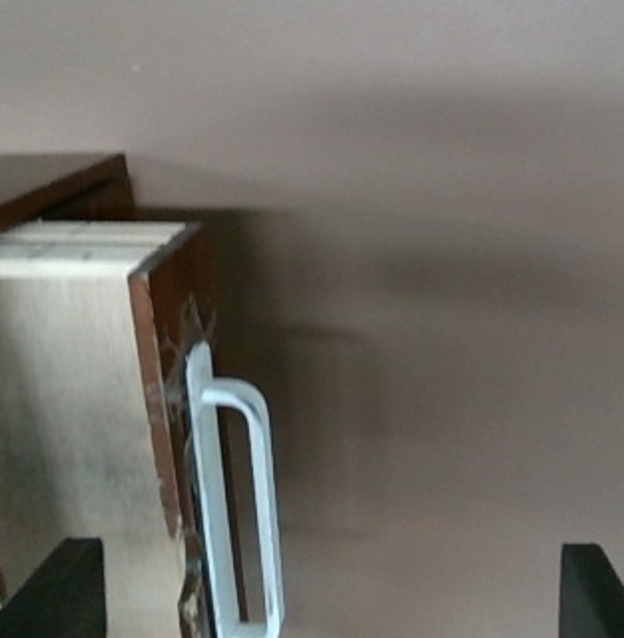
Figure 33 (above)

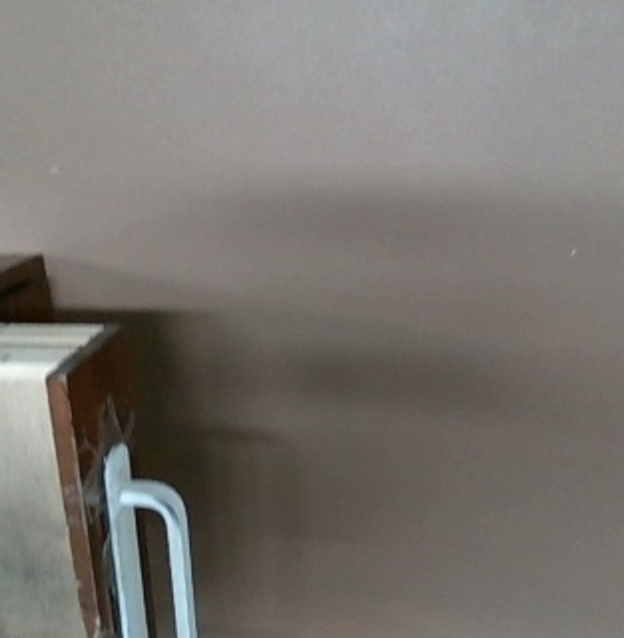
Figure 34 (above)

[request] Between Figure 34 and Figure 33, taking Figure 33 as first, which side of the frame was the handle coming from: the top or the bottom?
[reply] The top.
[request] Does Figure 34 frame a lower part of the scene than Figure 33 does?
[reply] No.
